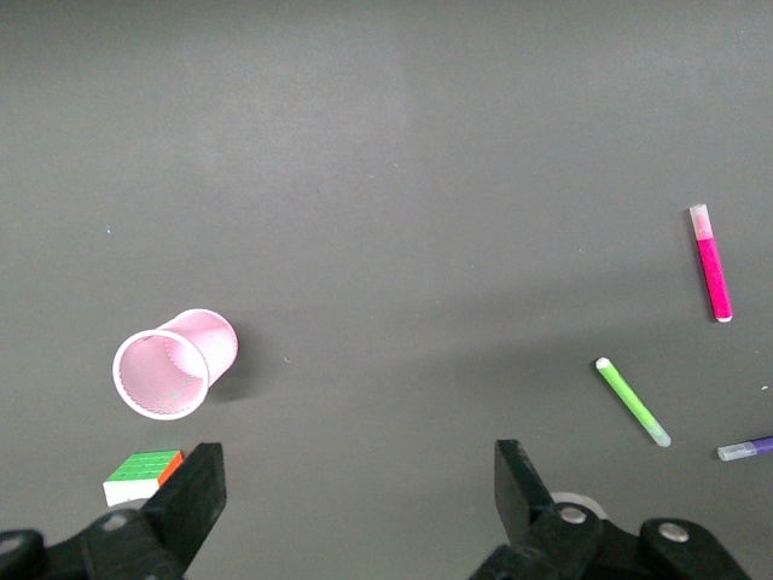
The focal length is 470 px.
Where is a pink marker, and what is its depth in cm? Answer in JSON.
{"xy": [707, 244], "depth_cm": 48.7}
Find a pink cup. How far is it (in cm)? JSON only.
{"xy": [167, 367], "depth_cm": 50.4}
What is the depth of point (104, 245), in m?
0.509
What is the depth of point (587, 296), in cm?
51.0
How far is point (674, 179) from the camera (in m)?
0.482
